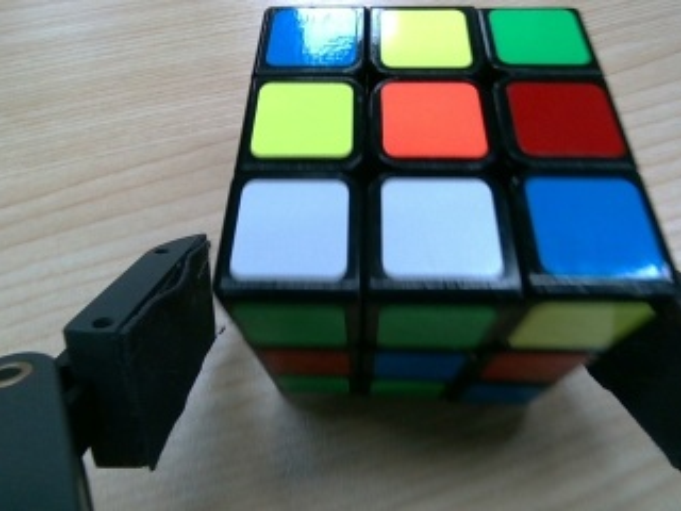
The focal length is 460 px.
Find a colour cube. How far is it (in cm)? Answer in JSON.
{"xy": [443, 260], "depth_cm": 5.0}
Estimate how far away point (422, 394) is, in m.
0.100
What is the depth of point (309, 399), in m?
0.105
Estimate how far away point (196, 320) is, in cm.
8.8
